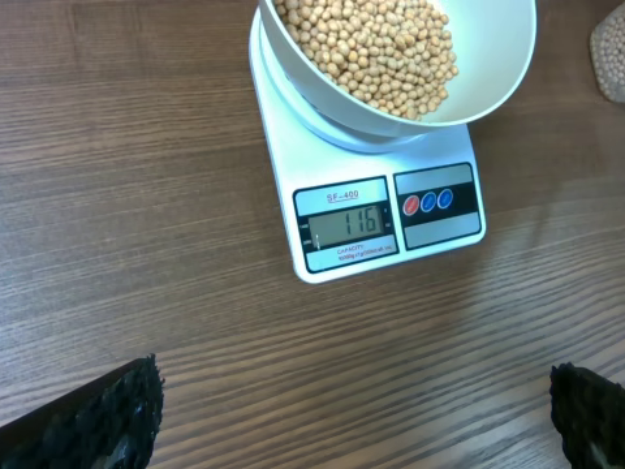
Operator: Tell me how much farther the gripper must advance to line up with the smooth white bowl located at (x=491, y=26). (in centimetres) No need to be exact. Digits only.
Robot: 24
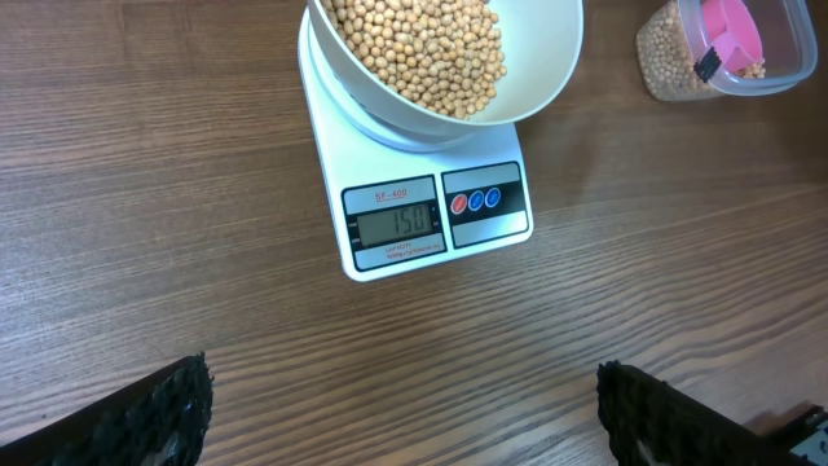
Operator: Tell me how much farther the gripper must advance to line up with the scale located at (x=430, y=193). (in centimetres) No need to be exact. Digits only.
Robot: 21
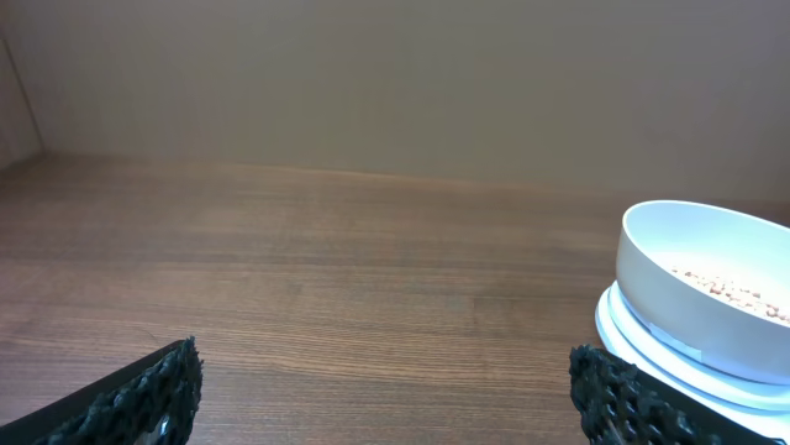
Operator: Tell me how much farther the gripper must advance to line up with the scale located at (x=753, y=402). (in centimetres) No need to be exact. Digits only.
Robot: 11
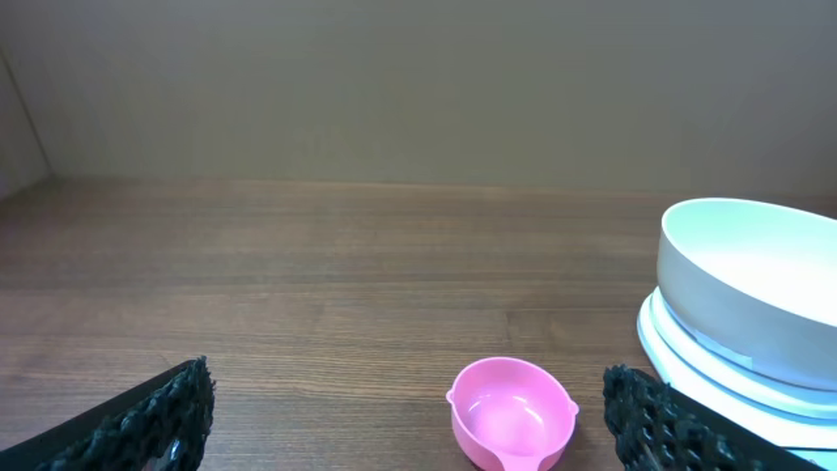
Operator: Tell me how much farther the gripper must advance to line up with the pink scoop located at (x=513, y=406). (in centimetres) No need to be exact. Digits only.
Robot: 13
